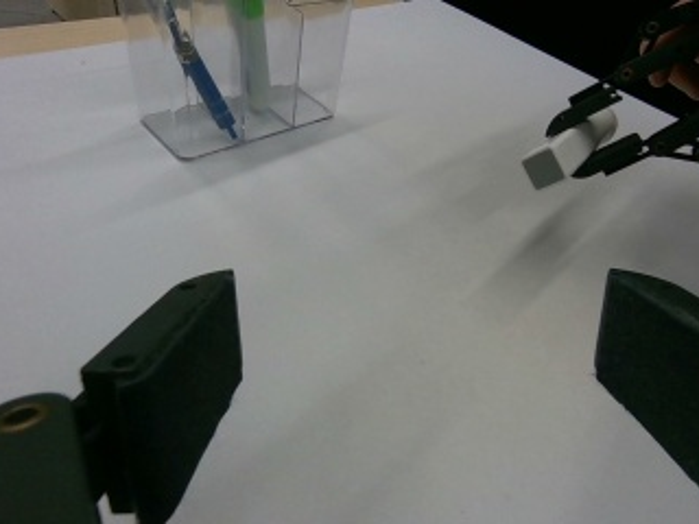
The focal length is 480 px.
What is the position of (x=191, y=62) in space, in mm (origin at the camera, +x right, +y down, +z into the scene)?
(-84, -107, 259)

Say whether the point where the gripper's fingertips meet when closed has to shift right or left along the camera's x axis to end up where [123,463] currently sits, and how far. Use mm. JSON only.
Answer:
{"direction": "left", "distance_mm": 49}

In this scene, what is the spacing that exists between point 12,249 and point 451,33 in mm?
489

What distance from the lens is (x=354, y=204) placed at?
0.971 ft

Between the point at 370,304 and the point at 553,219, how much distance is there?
0.160 metres

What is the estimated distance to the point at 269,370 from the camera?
0.679 feet

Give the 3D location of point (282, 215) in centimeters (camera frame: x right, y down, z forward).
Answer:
(-3.8, -2.7, 27.8)

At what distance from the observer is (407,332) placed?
232 millimetres

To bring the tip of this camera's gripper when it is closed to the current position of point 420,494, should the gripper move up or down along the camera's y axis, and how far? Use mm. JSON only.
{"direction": "down", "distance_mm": 81}

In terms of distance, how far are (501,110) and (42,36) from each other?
15.89 inches

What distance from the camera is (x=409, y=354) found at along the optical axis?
223mm

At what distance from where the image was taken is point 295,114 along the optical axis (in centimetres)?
33.4

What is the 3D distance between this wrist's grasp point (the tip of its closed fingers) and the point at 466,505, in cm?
11.2

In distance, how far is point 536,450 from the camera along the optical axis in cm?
19.8

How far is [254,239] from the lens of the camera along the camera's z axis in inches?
10.29

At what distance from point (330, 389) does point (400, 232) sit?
0.375 ft

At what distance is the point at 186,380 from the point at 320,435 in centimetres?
12.4

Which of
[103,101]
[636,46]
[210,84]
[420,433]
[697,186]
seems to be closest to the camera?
[420,433]

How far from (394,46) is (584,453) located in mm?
421

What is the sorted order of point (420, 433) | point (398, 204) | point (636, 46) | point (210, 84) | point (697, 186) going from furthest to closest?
point (697, 186) → point (398, 204) → point (210, 84) → point (636, 46) → point (420, 433)

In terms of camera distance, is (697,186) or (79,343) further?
(697,186)

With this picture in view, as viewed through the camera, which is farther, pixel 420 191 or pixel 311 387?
pixel 420 191

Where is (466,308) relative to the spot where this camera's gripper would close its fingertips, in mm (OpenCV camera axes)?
(45, 17, 136)

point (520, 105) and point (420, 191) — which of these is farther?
point (520, 105)

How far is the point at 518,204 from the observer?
324 millimetres

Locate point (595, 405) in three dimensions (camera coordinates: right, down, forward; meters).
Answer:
(0.117, 0.068, 0.218)

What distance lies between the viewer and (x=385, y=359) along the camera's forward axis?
21.9cm
